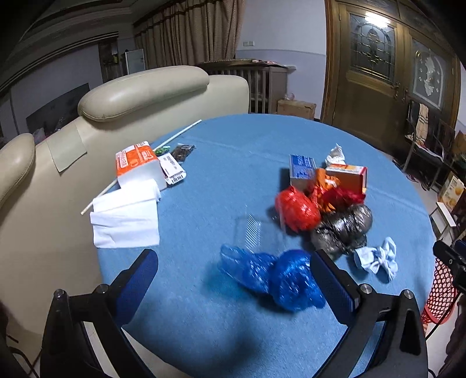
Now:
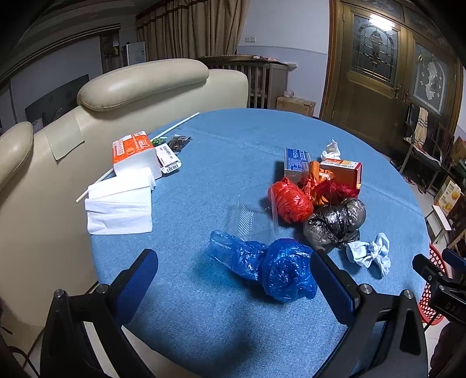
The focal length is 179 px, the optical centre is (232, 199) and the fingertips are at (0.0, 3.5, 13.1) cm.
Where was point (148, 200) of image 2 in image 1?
[154, 213]
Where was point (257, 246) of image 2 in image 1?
[266, 258]
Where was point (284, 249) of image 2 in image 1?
[293, 261]
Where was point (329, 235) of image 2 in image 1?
[337, 243]
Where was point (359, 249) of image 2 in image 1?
[367, 255]
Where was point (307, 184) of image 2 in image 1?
[314, 192]
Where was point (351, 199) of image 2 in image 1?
[358, 205]
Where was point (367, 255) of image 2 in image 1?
[374, 261]
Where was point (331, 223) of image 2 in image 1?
[339, 231]
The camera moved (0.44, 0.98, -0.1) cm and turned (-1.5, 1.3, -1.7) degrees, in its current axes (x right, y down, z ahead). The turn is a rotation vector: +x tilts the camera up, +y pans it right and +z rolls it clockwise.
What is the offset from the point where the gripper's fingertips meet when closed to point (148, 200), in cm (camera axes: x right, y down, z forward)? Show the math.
Same point in image 1: (154, 213)
Lens distortion: small
With the camera's turn undone = (154, 213) rotated by (1.5, -1.3, 1.7) degrees = (149, 206)
Shift in y = 206 − 200 = 6 px, too small to triangulate
Estimated depth ≈ 27.0 cm
Right of the camera ≈ -13.8 cm
Down from the camera ≈ 0.2 cm
From the fingertips = (right, down, depth) − fingertips = (-13.8, 0.2, 27.0) − (0.0, 3.5, 13.1) = (-13.8, -3.3, 13.9) cm
If I closed now, would that point be between the fingertips? no
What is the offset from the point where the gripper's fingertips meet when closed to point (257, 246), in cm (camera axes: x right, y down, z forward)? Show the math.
Same point in image 1: (266, 258)
Lens distortion: small
With the camera's turn undone = (266, 258) rotated by (1.5, -1.3, 1.7) degrees = (260, 254)
Shift in y = 254 − 246 = 8 px, too small to triangulate
Estimated depth ≈ 18.8 cm
Right of the camera ≈ 2.7 cm
Down from the camera ≈ 5.1 cm
From the fingertips = (right, down, depth) − fingertips = (2.7, 5.1, 18.8) − (0.0, 3.5, 13.1) = (2.7, 1.6, 5.7) cm
If I closed now, would that point be between the fingertips? no
